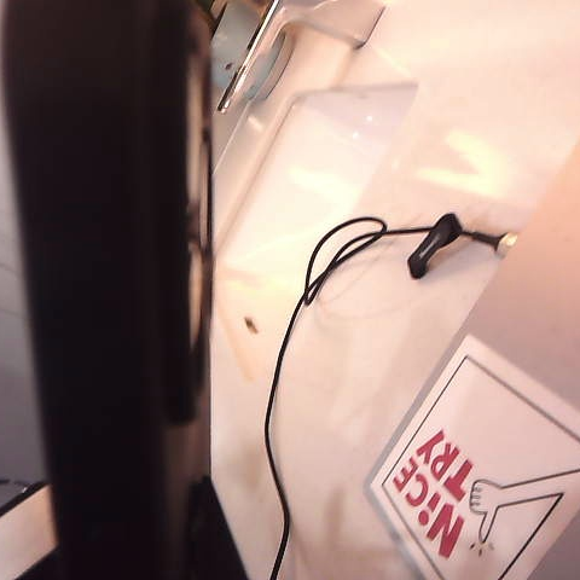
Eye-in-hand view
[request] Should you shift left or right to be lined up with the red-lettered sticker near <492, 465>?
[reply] right
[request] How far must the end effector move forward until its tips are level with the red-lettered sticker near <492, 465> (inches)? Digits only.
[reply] 3.4
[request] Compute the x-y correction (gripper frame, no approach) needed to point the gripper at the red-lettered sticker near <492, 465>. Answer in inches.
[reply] 4.4 right, 3.5 down
